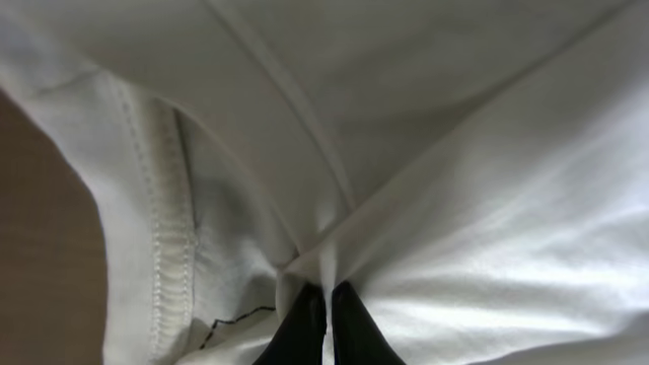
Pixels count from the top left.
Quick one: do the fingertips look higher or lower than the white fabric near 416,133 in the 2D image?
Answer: Lower
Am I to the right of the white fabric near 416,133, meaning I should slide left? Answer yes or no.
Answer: No
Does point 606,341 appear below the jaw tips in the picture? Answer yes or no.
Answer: Yes
